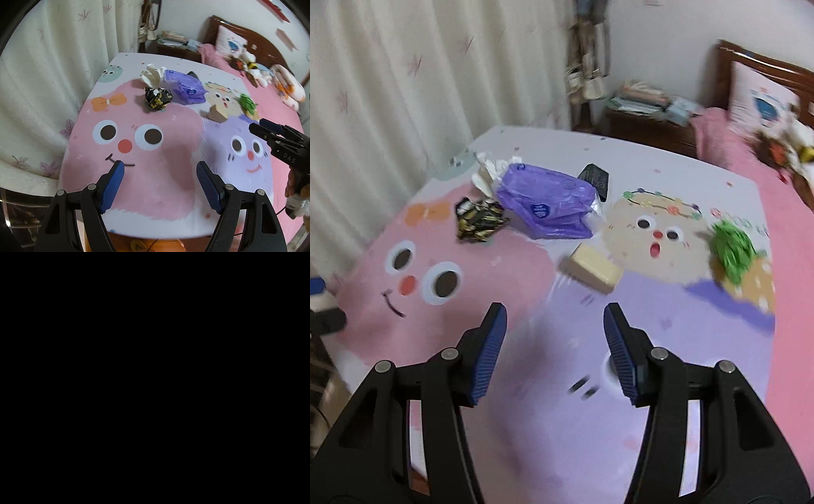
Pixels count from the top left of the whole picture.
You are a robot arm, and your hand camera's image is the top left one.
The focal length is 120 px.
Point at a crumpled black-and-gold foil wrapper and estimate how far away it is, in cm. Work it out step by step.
Position in the image: (158, 98)
Endpoints: (145, 98), (172, 100)
Size in the image = sqrt((172 - 145)^2 + (100 - 98)^2) = 27 px
True size ≈ 6.9 cm
Depth = focal length * true size / size in the image = 120 * 6.9 / 27 = 30.7 cm
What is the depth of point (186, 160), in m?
0.26
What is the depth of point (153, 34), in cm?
80.4
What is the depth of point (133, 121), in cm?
29.6
